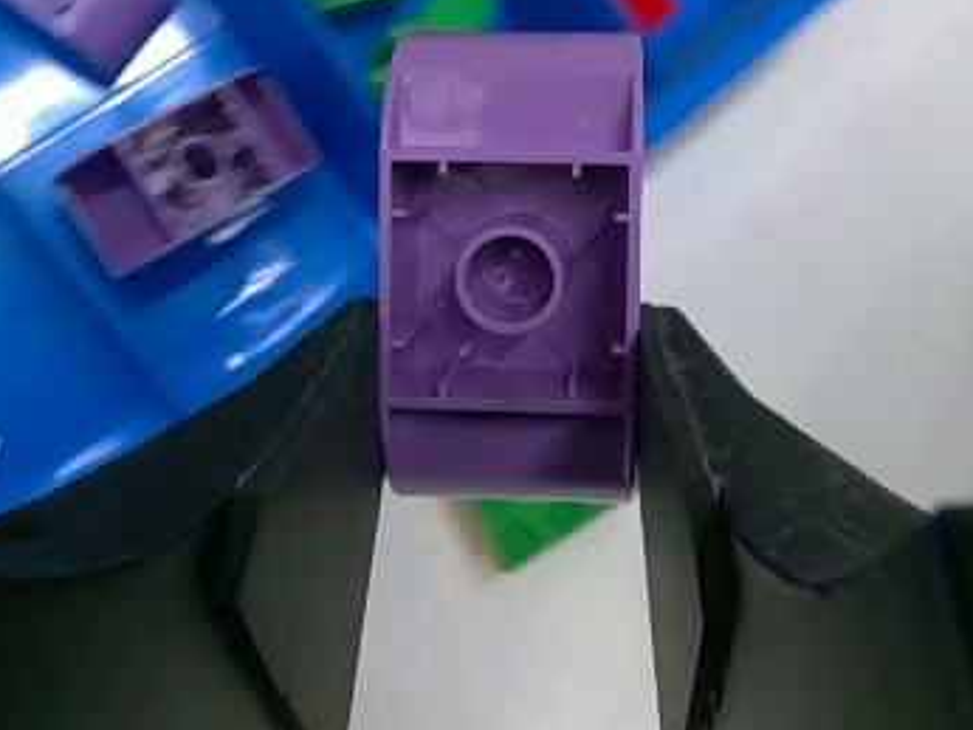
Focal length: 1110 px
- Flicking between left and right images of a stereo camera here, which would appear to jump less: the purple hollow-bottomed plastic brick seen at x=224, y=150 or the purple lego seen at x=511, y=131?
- the purple hollow-bottomed plastic brick
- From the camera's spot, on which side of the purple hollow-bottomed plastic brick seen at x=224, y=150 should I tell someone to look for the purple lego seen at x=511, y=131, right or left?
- right
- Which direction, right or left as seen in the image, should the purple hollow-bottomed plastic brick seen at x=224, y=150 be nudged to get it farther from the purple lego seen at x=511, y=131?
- left
